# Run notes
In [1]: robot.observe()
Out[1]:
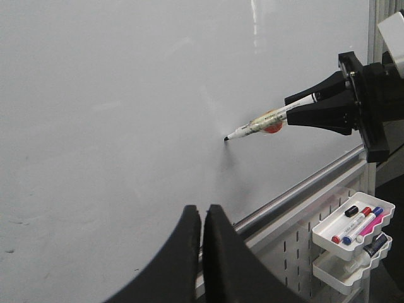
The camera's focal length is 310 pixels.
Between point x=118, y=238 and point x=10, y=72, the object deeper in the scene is point x=118, y=238.
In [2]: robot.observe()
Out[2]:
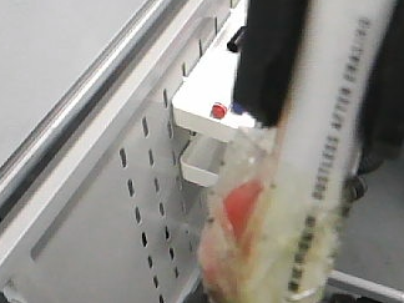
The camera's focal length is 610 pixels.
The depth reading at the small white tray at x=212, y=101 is 0.619 m.
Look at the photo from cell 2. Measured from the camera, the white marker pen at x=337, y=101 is 0.092 m away.
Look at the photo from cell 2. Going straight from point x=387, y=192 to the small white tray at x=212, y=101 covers 0.861 m.
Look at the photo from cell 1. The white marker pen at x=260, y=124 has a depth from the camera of 0.390 m.
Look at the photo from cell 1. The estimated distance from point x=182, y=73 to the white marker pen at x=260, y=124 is 0.115 m.
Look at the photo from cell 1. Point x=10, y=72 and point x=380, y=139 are 0.345 m apart.
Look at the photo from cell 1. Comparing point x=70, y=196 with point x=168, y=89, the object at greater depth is point x=168, y=89.
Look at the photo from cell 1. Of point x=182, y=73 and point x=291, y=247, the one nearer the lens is point x=182, y=73.
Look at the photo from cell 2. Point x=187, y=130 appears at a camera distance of 0.670 m.
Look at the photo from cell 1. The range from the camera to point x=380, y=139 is 0.316 m.
